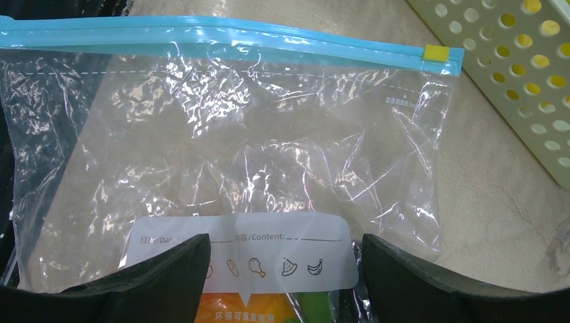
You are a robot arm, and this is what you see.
From the camera's view, which way would the teal-blue zip strip have to be slid to move it away from the gripper, left or right?
1. left 2. right
Answer: 1.
Is the teal-blue zip strip lost if only the right half of the frame is kept?
1. yes 2. no
Answer: 1.
